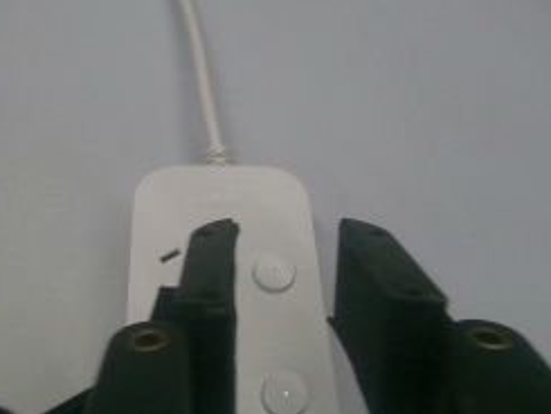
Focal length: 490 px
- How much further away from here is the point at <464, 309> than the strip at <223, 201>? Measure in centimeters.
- Something like 2.8 cm.
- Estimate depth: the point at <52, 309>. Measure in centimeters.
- Roughly 18.3 cm.
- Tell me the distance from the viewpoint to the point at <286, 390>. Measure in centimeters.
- Somewhere near 15.2 cm.
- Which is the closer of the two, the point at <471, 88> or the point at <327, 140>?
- The point at <327, 140>.
